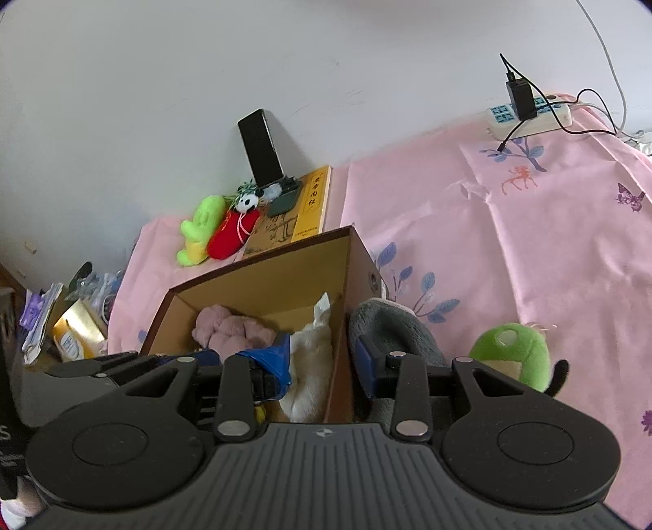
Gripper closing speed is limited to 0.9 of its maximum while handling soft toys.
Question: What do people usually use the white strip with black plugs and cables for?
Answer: It is used to supply electricity to several devices from one outlet.

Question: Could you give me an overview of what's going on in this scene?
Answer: A black gripper is held over an open cardboard box with soft toys inside, on a surface covered by a patterned cloth. More plush toys lie around the box, and a phone-like device leans against the wall at the back. A power strip with cables sits near the wall on the right.

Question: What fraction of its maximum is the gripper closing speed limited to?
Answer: 0.9 of maximum

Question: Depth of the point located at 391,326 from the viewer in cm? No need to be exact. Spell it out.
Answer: Twenty-one centimetres.

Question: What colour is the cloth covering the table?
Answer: Light pink

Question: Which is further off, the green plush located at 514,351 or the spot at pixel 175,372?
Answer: The green plush located at 514,351.

